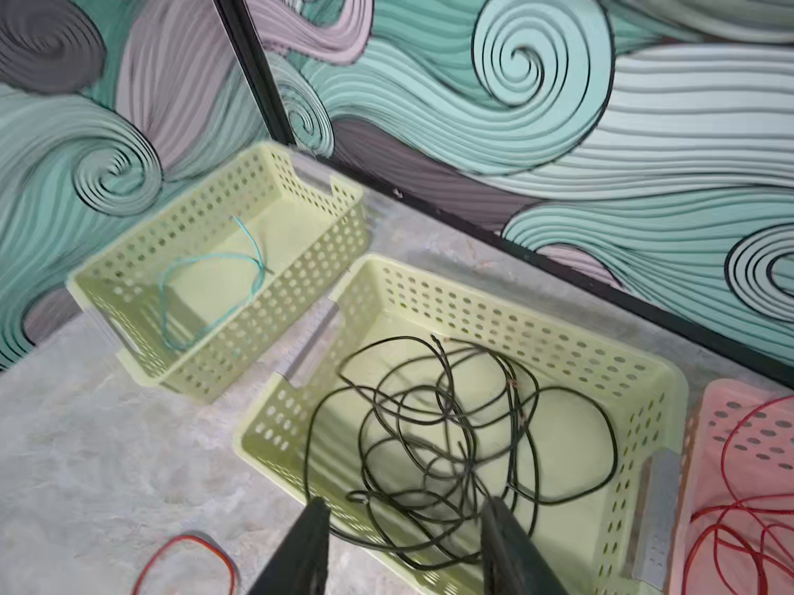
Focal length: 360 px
1. What forward distance along the gripper's pointing direction separates the fingertips from the pink basket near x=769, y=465, in cm? Return JSON.
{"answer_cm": 15.3}
2. Relative to where the hand is now, is the pink basket left or right? Return JSON.
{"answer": "right"}
